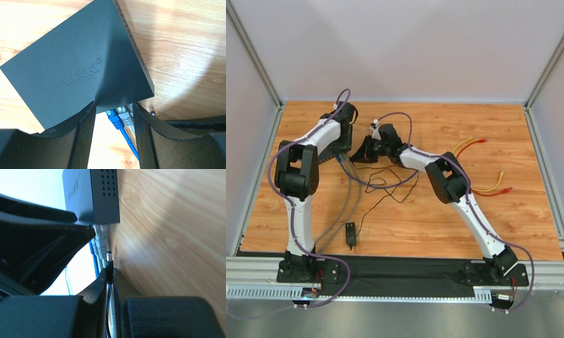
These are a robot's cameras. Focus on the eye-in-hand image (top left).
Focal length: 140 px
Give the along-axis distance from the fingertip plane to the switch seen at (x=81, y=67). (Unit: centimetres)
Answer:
approximately 2.1 cm
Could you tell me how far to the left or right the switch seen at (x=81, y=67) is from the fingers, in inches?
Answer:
left by 1.3 in
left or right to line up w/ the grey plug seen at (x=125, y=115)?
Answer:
right
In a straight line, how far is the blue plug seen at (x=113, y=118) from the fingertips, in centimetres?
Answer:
approximately 2.4 cm
